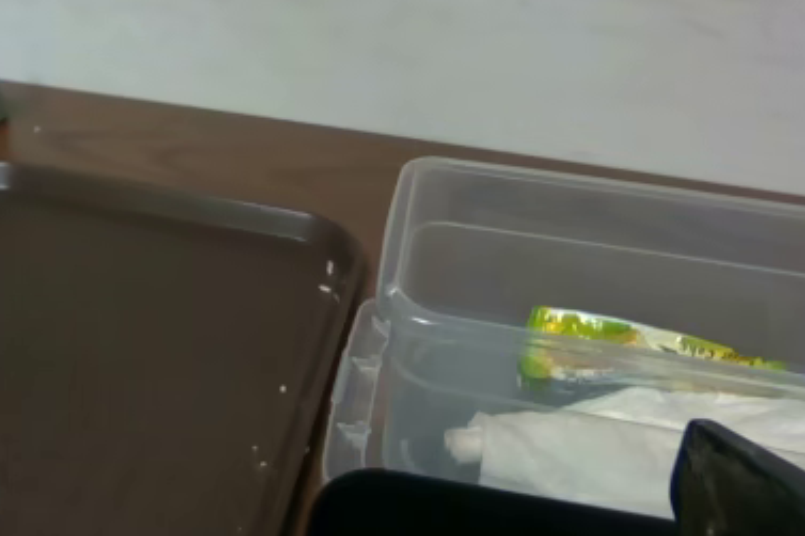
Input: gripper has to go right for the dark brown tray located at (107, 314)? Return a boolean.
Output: false
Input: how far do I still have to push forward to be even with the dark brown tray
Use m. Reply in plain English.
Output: Still 0.248 metres.
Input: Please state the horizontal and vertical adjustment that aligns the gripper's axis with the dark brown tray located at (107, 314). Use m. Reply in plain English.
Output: It's 0.118 metres to the left and 0.128 metres down in the gripper's frame.
